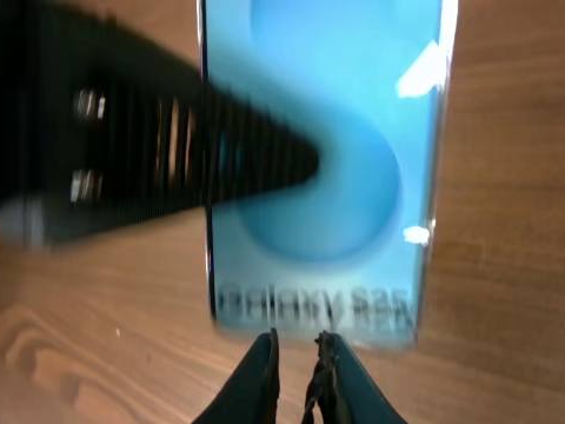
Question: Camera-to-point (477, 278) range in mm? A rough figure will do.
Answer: ~275 millimetres

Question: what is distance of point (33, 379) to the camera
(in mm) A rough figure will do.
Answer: ~595 millimetres

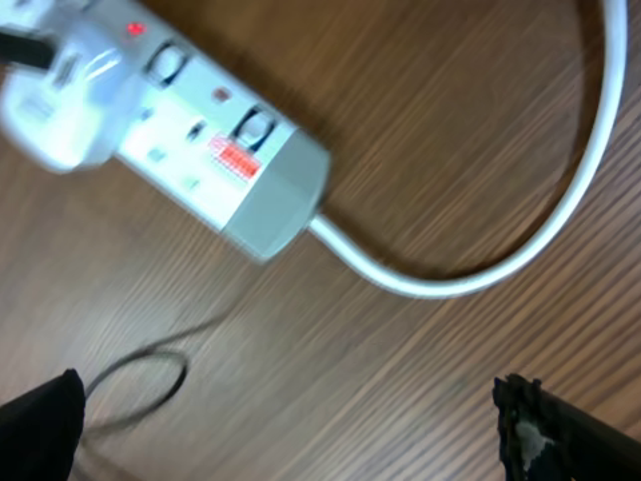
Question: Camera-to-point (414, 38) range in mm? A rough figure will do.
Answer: ~215 millimetres

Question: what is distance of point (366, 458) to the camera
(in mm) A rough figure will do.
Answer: ~284 millimetres

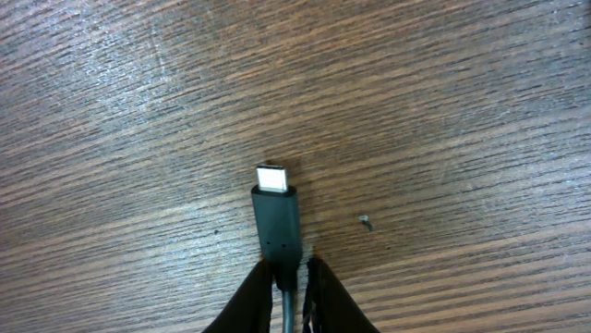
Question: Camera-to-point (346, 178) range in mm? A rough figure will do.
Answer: ~81 millimetres

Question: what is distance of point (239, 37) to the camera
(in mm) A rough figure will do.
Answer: ~68 millimetres

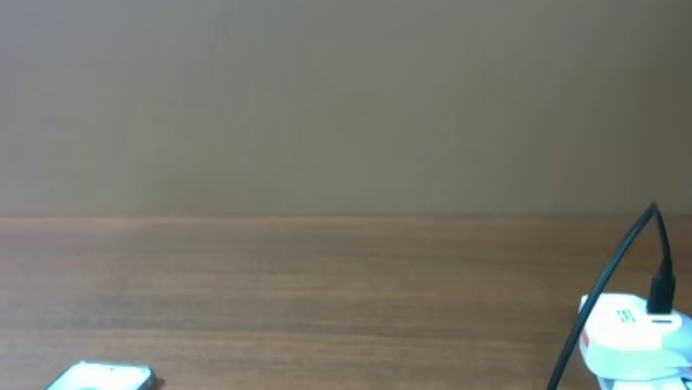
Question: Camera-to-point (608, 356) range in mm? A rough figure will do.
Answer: ~310 millimetres

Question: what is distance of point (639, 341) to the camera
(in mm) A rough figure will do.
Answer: ~302 millimetres

